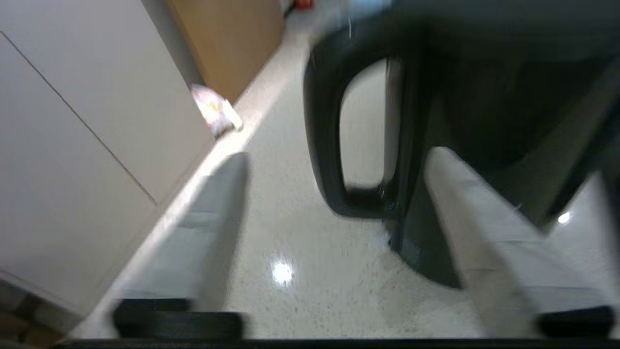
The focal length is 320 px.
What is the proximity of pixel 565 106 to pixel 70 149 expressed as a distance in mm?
1377

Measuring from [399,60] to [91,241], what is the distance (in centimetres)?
142.2

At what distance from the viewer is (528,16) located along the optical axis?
11.8 cm

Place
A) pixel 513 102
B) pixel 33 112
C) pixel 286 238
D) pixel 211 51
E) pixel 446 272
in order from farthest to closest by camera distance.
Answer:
pixel 211 51 > pixel 33 112 > pixel 286 238 > pixel 446 272 > pixel 513 102

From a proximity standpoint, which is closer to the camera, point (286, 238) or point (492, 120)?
point (492, 120)

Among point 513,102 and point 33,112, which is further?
point 33,112

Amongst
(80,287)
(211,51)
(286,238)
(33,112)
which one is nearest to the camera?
(286,238)

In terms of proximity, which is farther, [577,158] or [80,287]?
[80,287]

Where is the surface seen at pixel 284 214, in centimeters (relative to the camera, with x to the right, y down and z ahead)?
(-3.0, 3.8, 35.9)

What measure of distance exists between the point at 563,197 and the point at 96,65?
1.431 metres

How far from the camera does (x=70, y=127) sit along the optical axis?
1.106 metres

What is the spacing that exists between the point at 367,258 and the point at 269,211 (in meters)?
0.126

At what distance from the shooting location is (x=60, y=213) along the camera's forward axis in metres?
1.105

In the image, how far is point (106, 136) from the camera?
48.28 inches

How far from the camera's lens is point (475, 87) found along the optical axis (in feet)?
0.469

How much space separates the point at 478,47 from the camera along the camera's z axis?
130 mm

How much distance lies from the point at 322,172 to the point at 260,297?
168 millimetres

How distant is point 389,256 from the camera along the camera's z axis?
300 millimetres

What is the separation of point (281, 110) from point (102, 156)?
3.487 ft

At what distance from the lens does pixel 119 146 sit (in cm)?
128.6

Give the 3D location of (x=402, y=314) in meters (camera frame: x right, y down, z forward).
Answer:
(0.077, 0.112, 0.265)

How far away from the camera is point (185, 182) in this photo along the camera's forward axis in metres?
1.656

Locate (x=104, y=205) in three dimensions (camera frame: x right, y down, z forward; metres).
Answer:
(-0.827, 0.099, 1.254)
